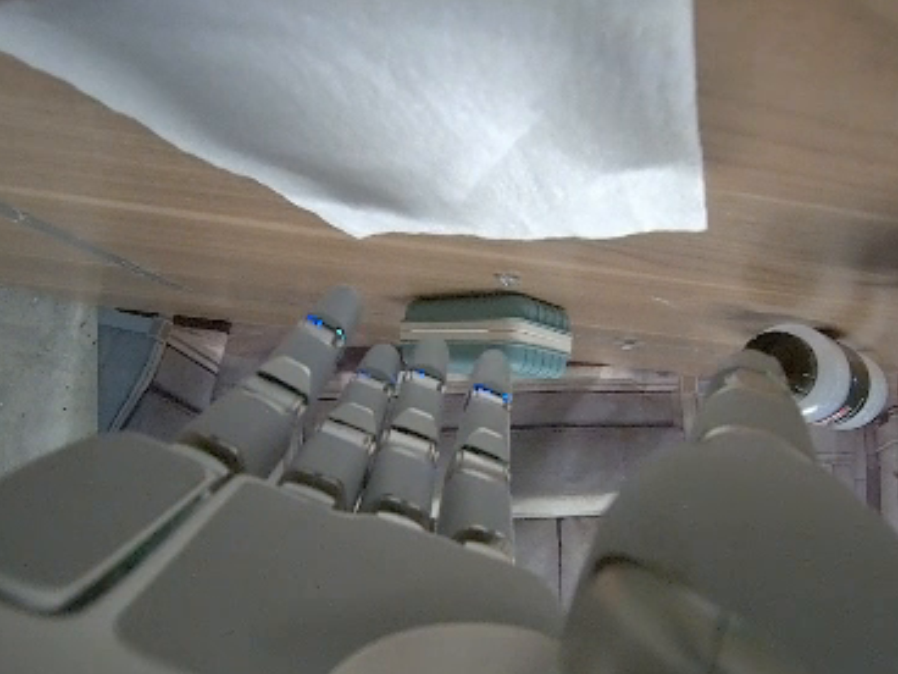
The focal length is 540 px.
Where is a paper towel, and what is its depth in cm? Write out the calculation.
Location: (438, 79)
Edge pixels: (76, 86), (694, 86)
Apparent size = 694 - 76 = 618 px
Real size ≈ 15.4 cm
Distance from the camera = focal length × real size / apparent size = 540 × 15.4 / 618 = 13.5 cm
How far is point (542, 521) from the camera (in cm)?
78.6
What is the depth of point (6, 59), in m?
0.139
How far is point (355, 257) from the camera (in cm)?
31.0
